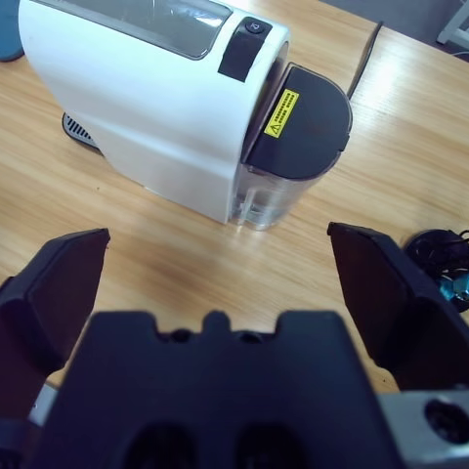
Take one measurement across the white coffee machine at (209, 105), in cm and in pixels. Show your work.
Physical span ~ 26.0 cm
Edge pixels: (20, 22), (334, 160)
Span in the image = sqrt((334 - 20)**2 + (160 - 22)**2) = 343 px
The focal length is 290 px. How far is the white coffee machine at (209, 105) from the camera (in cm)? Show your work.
Distance from the camera = focal length * physical span / span in the image = 290 * 26.0 / 343 = 22.0 cm
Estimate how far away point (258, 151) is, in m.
0.230
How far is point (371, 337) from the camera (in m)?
0.089
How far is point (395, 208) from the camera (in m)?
0.399
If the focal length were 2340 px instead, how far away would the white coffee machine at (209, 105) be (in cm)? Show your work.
Distance from the camera = focal length * physical span / span in the image = 2340 * 26.0 / 343 = 177.4 cm
